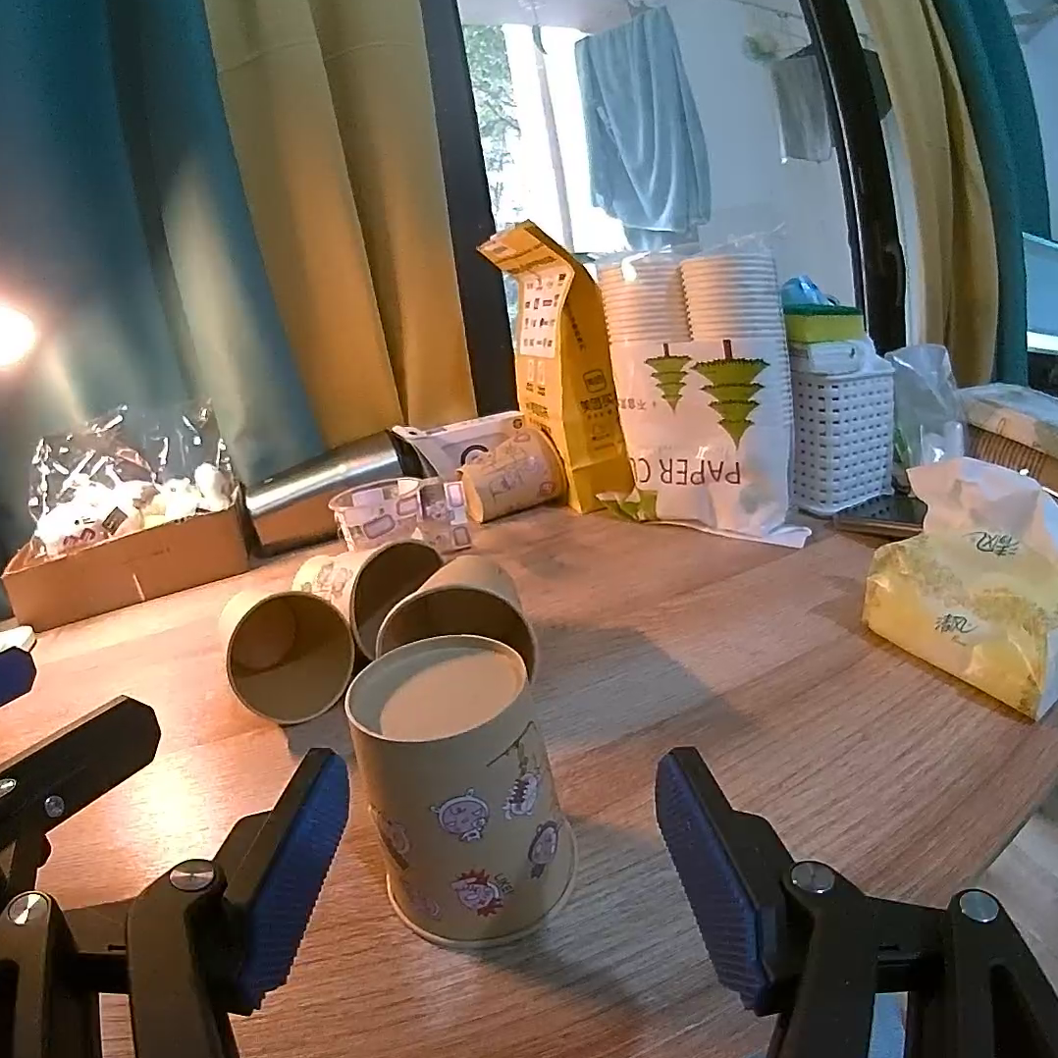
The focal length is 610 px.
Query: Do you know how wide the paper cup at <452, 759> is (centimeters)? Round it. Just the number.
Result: 5
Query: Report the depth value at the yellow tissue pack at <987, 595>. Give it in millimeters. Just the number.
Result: 221
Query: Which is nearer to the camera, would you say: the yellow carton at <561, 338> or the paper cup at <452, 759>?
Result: paper cup
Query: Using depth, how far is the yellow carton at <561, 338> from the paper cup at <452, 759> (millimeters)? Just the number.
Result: 406
